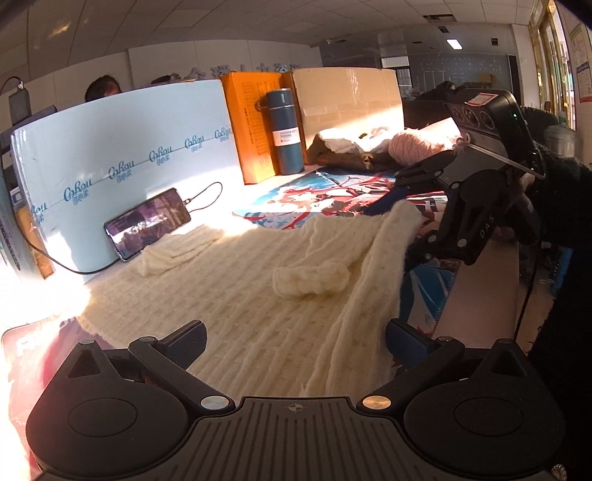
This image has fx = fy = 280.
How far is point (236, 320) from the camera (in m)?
0.206
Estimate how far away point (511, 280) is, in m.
0.197
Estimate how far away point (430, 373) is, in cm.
7.0
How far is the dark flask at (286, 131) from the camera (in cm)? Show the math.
Real span: about 6.4 cm
Edges: (272, 134), (298, 129)
Span in pixels = sqrt((298 - 272)^2 + (134 - 129)^2) = 26 px
Distance from the camera = focal length * real span / span in pixels = 280 * 6.4 / 26 = 68.9 cm
